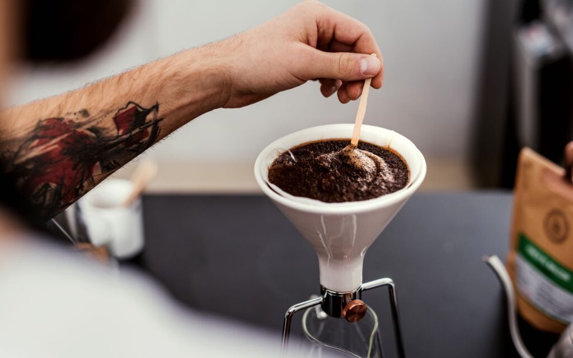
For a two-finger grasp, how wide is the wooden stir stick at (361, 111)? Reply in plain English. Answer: About 0.5 cm, judging by the image.
